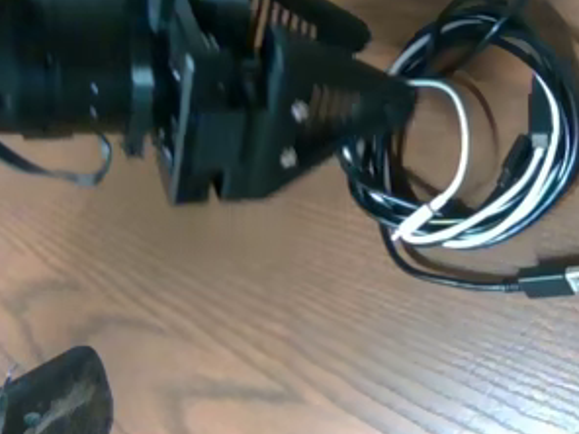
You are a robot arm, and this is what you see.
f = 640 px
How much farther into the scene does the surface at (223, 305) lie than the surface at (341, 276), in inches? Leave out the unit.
2.2
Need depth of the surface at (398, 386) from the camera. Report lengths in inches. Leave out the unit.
12.2
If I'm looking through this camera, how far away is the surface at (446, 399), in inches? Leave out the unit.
11.5
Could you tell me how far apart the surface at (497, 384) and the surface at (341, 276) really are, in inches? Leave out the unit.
4.0
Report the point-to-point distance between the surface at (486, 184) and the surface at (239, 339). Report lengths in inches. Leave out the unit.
6.9
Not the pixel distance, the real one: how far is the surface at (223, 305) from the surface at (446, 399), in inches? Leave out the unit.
6.2
